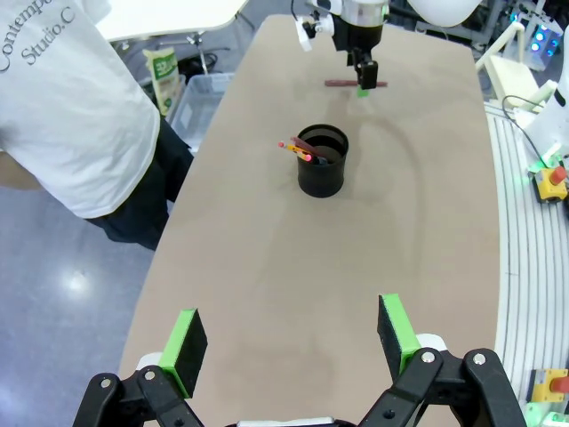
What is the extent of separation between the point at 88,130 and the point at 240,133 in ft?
1.045

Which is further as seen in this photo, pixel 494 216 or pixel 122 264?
pixel 122 264

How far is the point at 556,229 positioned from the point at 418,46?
1.975 ft

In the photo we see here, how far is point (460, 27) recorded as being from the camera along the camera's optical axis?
75.18 inches

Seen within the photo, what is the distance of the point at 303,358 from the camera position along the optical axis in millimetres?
451

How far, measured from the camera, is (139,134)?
68.9 centimetres

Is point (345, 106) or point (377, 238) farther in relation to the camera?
point (345, 106)

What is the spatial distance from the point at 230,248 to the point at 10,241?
2.197m

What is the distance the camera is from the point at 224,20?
2.717 ft

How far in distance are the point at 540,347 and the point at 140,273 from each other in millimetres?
1656

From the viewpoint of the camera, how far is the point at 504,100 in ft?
2.639

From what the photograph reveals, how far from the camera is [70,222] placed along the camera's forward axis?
66.67 inches

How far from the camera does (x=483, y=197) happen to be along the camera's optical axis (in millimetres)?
532

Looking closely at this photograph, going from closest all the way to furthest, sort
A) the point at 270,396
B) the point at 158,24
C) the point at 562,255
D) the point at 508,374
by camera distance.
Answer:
the point at 270,396
the point at 508,374
the point at 562,255
the point at 158,24

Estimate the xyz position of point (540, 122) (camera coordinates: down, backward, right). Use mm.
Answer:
(-269, -656, 699)

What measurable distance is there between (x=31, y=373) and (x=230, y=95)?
1.923 metres

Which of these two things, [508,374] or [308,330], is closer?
[308,330]

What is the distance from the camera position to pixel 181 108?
5.821 ft

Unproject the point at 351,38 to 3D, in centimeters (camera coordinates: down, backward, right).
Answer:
(-30.7, -47.8, 11.2)

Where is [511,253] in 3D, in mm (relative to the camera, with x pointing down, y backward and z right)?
(77, -613, 522)

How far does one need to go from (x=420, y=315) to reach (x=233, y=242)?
1.073ft

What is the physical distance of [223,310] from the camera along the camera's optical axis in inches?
19.26

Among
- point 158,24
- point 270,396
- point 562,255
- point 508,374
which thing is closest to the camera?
point 270,396
